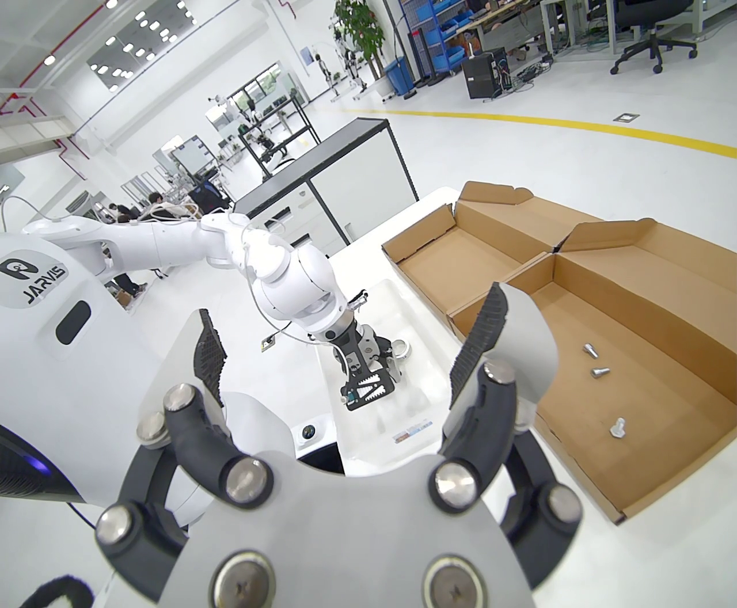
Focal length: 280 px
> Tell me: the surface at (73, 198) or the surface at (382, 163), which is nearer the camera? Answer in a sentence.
Between the surface at (73, 198) and the surface at (382, 163), the lens is nearest to the surface at (382, 163).
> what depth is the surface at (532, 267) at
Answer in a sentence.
The photo places the surface at (532, 267) at a depth of 0.47 m.
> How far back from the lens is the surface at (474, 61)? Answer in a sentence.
The z-distance from the camera to the surface at (474, 61) is 3.11 m.
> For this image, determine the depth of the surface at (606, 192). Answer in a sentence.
The photo places the surface at (606, 192) at a depth of 1.47 m.
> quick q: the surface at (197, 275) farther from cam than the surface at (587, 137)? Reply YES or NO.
YES
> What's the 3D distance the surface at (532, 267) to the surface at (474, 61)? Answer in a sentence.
The distance separating the surface at (532, 267) and the surface at (474, 61) is roughly 4.01 m.
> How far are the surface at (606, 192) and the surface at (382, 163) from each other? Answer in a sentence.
The surface at (606, 192) and the surface at (382, 163) sit about 1.45 m from each other.
